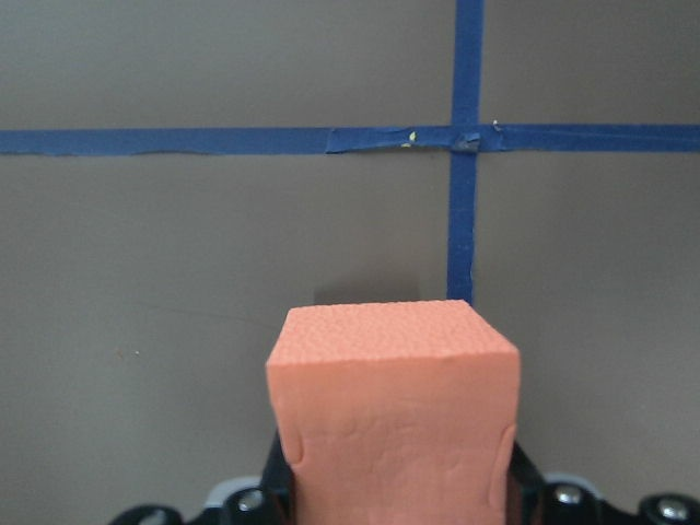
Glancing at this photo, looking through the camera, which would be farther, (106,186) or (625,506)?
(106,186)

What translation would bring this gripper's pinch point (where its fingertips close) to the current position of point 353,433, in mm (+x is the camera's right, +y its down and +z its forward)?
(-12, -17, -40)

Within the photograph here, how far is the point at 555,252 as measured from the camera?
18.6 cm

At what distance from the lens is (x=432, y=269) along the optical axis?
18.8 cm

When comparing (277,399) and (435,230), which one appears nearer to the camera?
(277,399)

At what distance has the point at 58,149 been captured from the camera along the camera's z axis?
0.19 meters

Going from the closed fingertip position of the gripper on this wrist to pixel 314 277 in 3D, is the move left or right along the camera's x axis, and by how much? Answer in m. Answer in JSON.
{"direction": "left", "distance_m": 0.026}

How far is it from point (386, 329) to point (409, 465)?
36 millimetres

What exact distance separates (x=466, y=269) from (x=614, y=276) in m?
0.05

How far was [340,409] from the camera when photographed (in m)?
0.12

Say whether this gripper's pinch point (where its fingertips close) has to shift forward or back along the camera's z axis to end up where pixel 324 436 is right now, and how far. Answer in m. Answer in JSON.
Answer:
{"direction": "back", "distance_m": 0.039}

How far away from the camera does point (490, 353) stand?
0.12 m

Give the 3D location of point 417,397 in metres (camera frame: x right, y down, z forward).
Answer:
(0.016, 0.032, 0.120)

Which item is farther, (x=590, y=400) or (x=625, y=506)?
(x=590, y=400)

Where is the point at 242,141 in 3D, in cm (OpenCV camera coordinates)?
(-4.0, -4.5, 18.6)

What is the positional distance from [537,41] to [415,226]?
0.08 meters

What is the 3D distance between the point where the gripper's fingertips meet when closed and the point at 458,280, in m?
0.06

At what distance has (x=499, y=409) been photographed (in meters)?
0.12

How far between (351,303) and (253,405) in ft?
0.18

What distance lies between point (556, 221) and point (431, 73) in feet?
0.23

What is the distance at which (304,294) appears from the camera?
7.46 inches

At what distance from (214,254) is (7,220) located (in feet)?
0.26

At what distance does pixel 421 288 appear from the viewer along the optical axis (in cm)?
18.8

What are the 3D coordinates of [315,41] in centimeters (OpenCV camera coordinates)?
(-1.3, -8.0, 18.3)

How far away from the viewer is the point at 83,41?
0.608 feet
